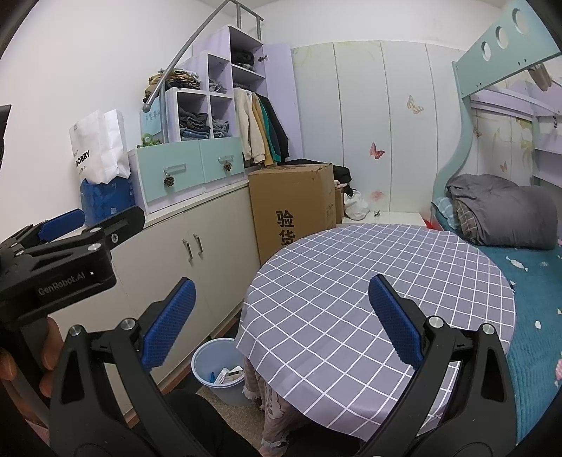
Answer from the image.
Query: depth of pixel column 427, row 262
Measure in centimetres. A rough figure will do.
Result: around 39 centimetres
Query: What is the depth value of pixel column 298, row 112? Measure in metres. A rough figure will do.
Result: around 1.62 metres
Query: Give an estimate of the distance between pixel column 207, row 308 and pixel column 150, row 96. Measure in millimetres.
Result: around 1087 millimetres
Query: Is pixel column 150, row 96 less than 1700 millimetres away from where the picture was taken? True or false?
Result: true
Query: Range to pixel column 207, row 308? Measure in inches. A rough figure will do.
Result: around 39 inches
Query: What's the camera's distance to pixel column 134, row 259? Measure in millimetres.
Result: around 646 millimetres
